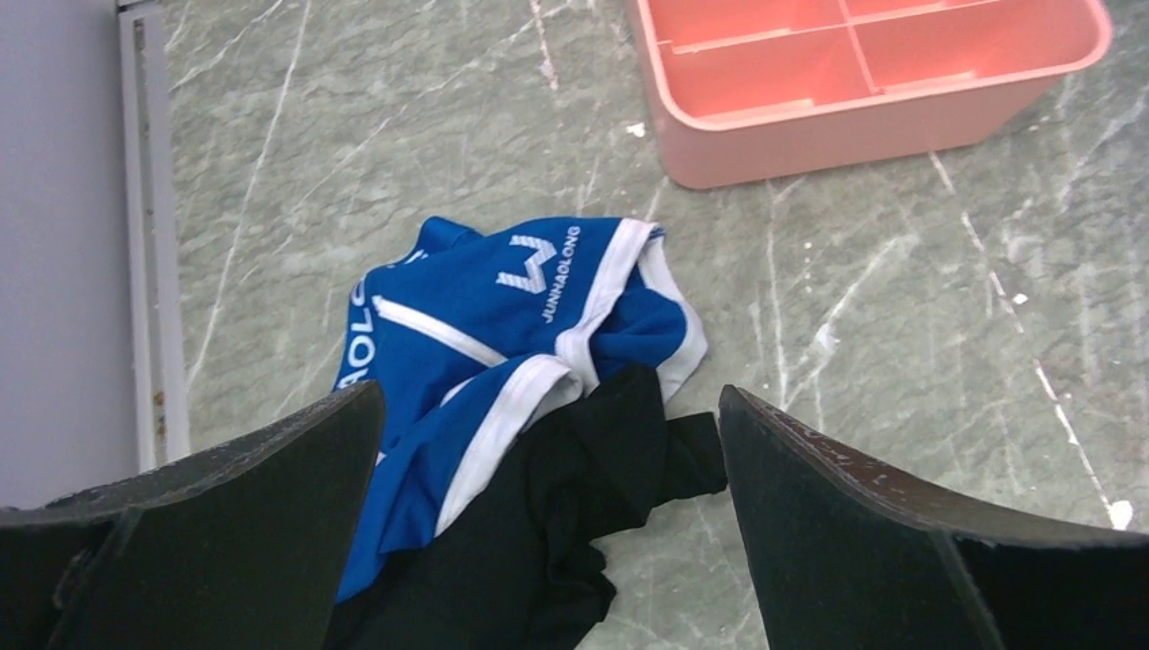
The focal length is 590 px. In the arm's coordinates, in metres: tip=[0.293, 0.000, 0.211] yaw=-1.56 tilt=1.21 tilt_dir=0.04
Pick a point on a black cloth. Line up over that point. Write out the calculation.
Black cloth: pixel (504, 588)
Going straight down, the gripper lands at: (580, 457)
Offset right in the picture ≈ -0.037 m
Offset up in the picture ≈ -0.062 m
Picture right, in the arm's axes = (cos(yaw), sin(yaw)) = (cos(-1.56), sin(-1.56)) = (0.011, -1.000)
Picture up, in the arm's axes = (-sin(yaw), cos(yaw)) = (1.000, 0.011)
Move = offset right · picture right + offset up · picture up = -0.037 · (0.011, -1.000) + (-0.062) · (1.000, 0.011) = (-0.062, 0.036) m
Target = tip + move = (0.293, 0.000) + (-0.062, 0.036) = (0.231, 0.036) m
Length of the move = √((-0.062)² + 0.036²) = 0.072 m
Lined up before the move (within 0.02 m)? 0.072 ≥ 0.02, so no
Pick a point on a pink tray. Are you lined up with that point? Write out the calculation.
Pink tray: pixel (800, 84)
Going straight down, the gripper lands at: (580, 457)
Offset right in the picture ≈ 0.136 m
Offset up in the picture ≈ 0.232 m
Picture right, in the arm's axes = (cos(yaw), sin(yaw)) = (cos(-1.56), sin(-1.56)) = (0.011, -1.000)
Picture up, in the arm's axes = (-sin(yaw), cos(yaw)) = (1.000, 0.011)
Move = offset right · picture right + offset up · picture up = 0.136 · (0.011, -1.000) + 0.232 · (1.000, 0.011) = (0.233, -0.133) m
Target = tip + move = (0.293, 0.000) + (0.233, -0.133) = (0.526, -0.133) m
Length of the move = √(0.233² + (-0.133)²) = 0.268 m
Lined up (within 0.02 m)? 0.268 ≥ 0.02, so no
